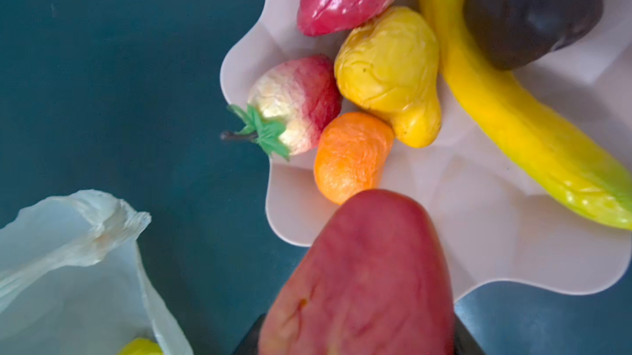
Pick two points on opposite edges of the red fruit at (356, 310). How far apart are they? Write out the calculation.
True size ≈ 4.7 cm
Edges: (269, 310), (453, 310)
Size in the image = 453 - 269 = 184 px
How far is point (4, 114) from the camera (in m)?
0.381
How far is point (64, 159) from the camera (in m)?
0.356
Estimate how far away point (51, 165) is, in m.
0.366
